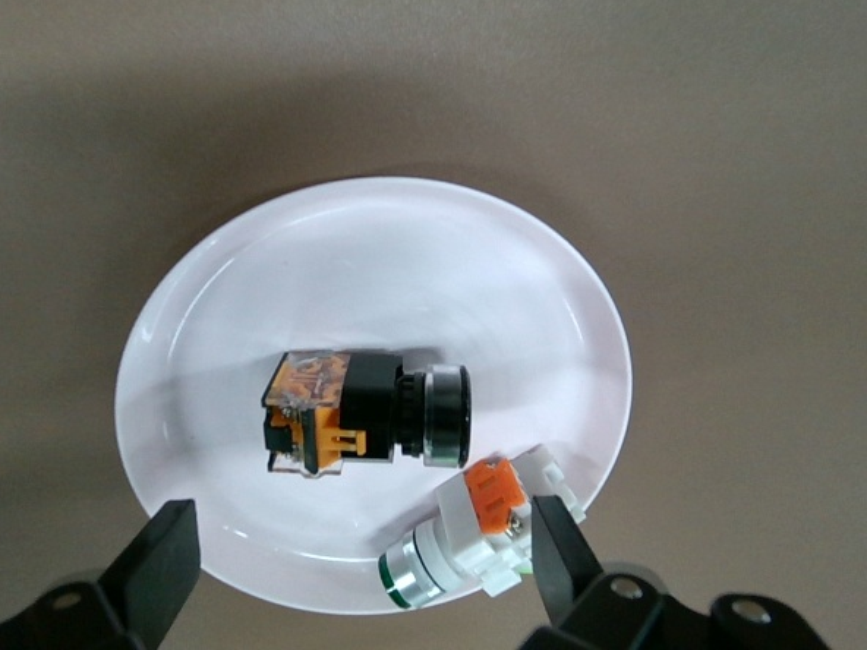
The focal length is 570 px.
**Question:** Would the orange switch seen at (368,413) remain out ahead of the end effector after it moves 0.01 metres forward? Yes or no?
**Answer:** Yes

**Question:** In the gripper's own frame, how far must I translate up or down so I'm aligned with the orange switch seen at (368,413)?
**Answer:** 0.021 metres up

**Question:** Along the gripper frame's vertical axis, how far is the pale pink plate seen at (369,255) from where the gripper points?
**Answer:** 0.071 metres up

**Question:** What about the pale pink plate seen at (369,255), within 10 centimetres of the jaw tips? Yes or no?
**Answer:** Yes

